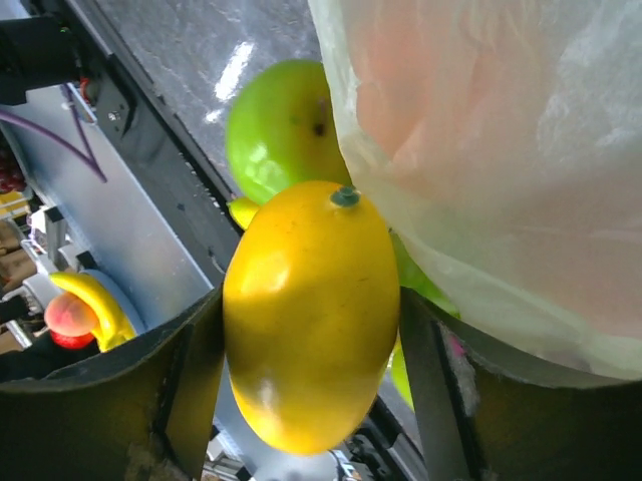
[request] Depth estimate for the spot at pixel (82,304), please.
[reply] approximately 26.7 inches
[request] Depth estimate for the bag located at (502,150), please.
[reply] approximately 7.2 inches
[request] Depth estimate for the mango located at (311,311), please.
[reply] approximately 4.4 inches
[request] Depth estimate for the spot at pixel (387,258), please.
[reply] approximately 4.9 inches
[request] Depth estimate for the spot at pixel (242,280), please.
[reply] approximately 4.7 inches
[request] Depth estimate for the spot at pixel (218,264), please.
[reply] approximately 17.4 inches
